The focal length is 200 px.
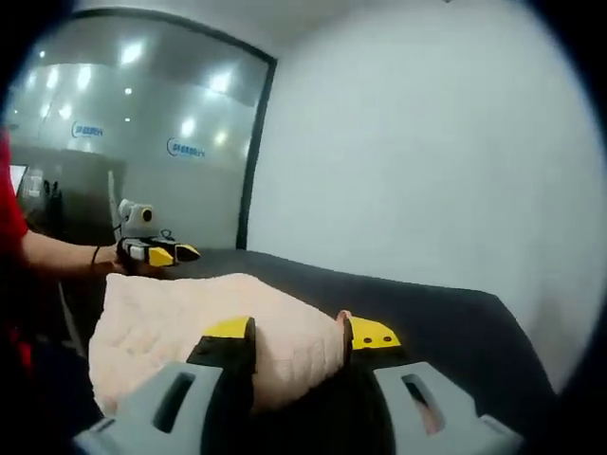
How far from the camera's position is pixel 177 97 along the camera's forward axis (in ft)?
2.682

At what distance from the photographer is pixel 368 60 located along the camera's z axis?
2.206 ft

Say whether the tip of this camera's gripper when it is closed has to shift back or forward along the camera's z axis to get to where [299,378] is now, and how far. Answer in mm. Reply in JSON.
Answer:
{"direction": "back", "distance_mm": 40}

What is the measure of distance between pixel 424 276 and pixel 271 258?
0.615m

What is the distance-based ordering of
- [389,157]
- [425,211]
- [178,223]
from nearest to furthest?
[425,211], [389,157], [178,223]

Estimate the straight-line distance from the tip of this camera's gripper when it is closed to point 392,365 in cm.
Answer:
7.3

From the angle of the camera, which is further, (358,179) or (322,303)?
(358,179)

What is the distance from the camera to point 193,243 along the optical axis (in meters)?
1.003

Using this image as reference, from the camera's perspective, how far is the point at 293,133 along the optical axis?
98.7 centimetres

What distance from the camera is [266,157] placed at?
3.707 ft

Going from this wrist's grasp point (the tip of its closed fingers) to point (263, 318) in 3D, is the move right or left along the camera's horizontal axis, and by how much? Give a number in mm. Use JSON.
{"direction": "left", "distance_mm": 38}

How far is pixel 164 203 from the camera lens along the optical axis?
2.855 feet

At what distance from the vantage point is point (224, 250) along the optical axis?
2.958 ft

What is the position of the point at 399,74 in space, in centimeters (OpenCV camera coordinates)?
(39.8, -63.0, 57.4)

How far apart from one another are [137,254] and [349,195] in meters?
0.684

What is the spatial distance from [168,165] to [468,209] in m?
1.302

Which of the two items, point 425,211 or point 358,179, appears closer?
point 425,211

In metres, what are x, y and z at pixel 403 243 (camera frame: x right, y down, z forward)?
(0.318, 0.051, 0.579)

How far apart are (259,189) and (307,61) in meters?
0.914

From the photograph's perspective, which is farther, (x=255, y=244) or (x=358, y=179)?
(x=255, y=244)

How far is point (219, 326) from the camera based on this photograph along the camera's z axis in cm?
8.6

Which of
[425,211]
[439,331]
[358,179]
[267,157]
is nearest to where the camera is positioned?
[439,331]

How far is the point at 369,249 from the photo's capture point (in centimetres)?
66.4

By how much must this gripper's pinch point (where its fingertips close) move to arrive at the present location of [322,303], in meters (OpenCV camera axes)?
(0.023, 0.079, 0.205)

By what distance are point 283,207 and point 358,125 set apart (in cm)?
52.4

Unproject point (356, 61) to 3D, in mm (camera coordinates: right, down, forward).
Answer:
(265, -832, 721)

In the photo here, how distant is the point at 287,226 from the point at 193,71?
3.845 ft
